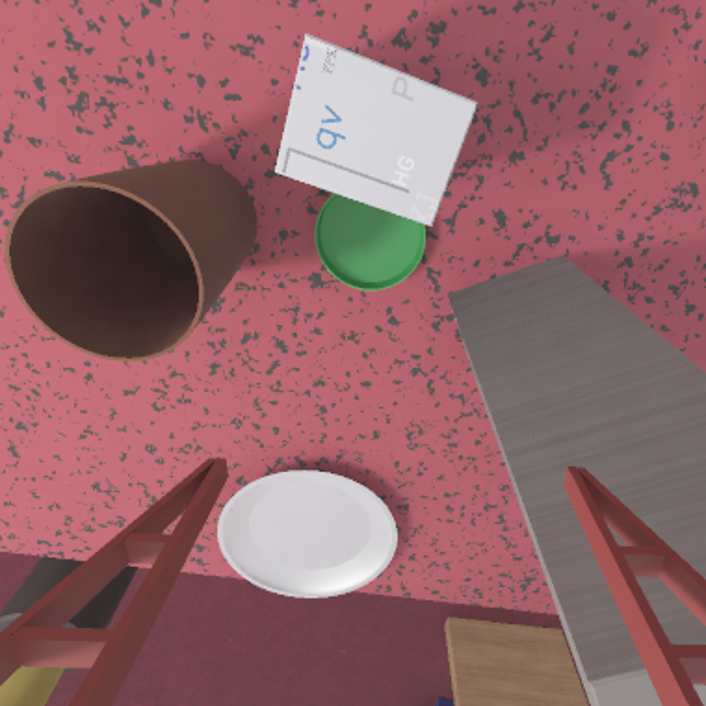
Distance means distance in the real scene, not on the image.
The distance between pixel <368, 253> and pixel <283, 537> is 26 cm.
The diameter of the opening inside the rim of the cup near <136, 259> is 7 cm.
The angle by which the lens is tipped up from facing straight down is 28°.
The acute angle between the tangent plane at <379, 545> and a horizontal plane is 31°.
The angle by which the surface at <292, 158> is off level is 0°.
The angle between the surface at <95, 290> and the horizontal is 89°.
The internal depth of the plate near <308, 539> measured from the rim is 1 cm.
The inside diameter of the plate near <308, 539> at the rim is 14 cm.
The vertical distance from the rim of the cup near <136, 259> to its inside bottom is 11 cm.
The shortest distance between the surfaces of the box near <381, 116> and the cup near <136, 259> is 4 cm.
